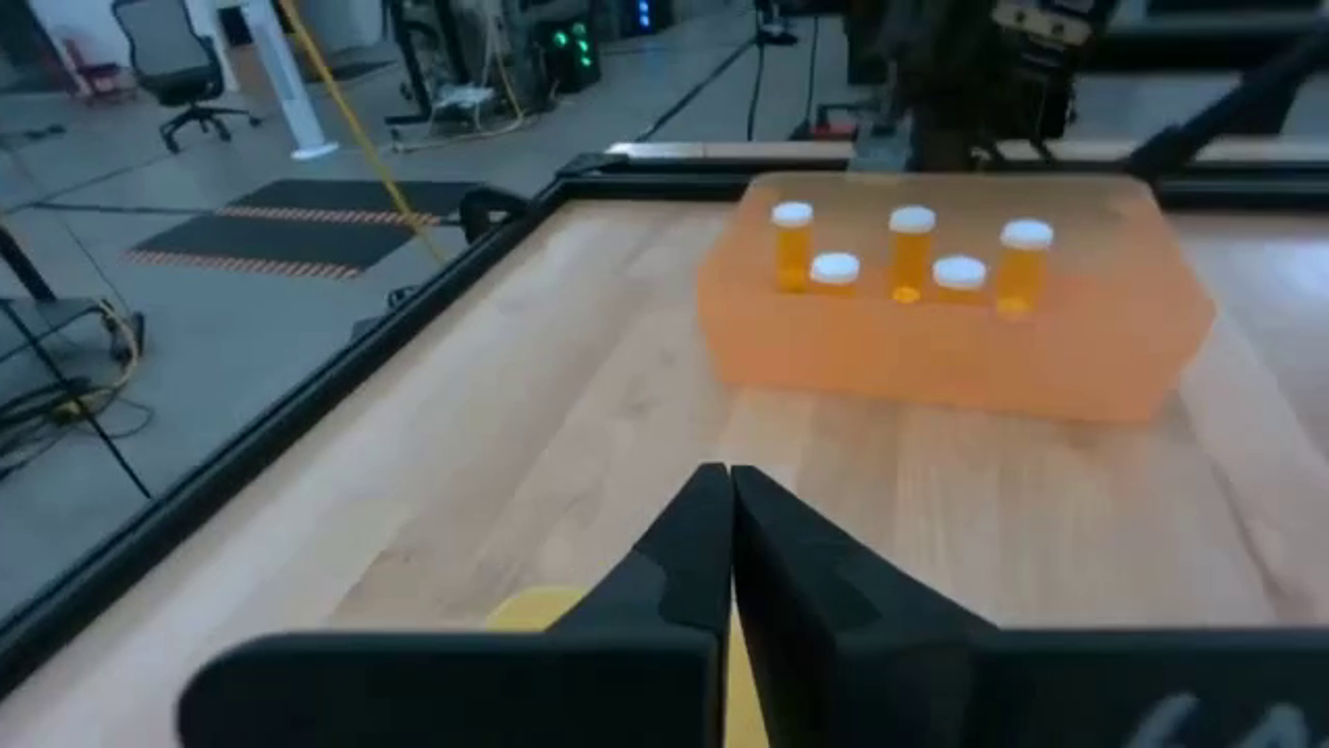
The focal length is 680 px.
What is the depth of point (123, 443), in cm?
187.8
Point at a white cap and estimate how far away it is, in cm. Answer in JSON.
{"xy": [1026, 235], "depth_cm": 38.5}
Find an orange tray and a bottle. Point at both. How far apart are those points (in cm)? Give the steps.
Orange tray: at (1082, 362), depth: about 32.5 cm
Bottle: at (910, 219), depth: about 42.3 cm
Gap across the image: about 10.5 cm
Depth gap = 42.3 - 32.5 = 9.8 cm
Straight-line distance = sqrt(gap across the image^2 + depth gap^2) = sqrt(10.5^2 + 9.8^2) = 14.4 cm
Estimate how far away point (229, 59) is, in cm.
462.5
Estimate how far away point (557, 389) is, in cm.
42.3
